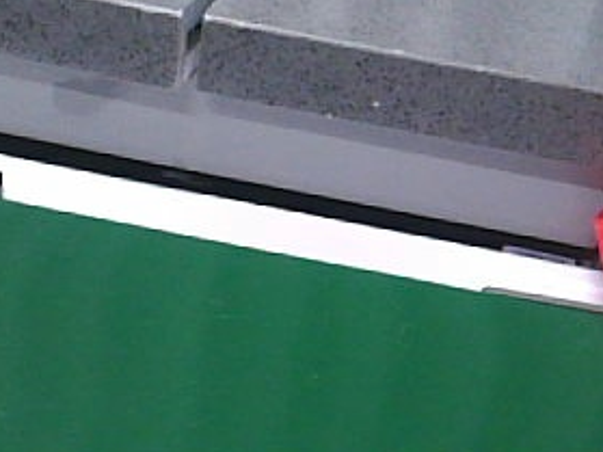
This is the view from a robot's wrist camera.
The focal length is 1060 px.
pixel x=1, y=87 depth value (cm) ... 55.9
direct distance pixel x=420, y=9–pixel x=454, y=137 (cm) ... 9.4
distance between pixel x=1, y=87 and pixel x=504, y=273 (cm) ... 27.6
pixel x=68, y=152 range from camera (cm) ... 57.4
